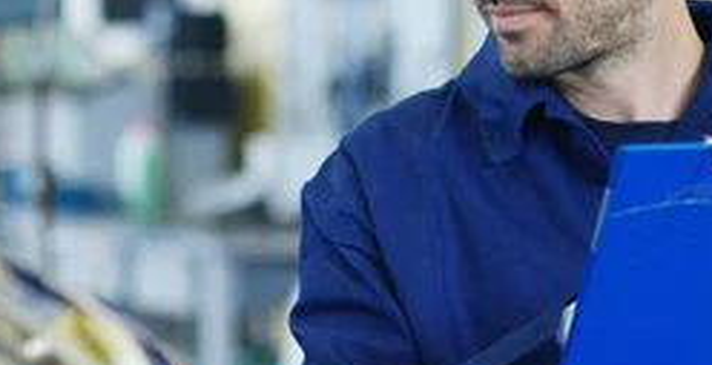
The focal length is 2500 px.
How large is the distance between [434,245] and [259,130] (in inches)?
270

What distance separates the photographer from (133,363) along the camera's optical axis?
77.4 inches

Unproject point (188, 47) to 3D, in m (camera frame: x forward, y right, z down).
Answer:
(8.65, -0.58, -0.47)

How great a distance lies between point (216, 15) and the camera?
8768 mm

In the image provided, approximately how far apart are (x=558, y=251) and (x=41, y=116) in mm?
5845

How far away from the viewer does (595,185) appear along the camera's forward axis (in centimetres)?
206

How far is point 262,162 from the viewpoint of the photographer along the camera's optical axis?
769 centimetres

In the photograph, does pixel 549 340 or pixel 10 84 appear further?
pixel 10 84

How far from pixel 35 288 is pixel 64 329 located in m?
0.07

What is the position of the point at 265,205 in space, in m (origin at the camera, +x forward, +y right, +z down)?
(7.52, -0.27, 0.07)

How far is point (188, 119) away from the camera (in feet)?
27.5

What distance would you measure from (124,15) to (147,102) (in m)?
0.84

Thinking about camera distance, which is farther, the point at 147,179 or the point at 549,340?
the point at 147,179

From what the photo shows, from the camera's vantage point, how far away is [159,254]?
322 inches

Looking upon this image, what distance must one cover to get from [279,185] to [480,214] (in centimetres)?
552

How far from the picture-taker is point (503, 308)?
2024 mm

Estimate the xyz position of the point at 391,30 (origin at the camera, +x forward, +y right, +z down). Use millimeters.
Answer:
(7759, 112, -473)

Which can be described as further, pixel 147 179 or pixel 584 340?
pixel 147 179

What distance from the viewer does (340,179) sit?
2.10 meters

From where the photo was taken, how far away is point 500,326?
2.02 m

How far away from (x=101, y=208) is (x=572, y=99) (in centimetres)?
640
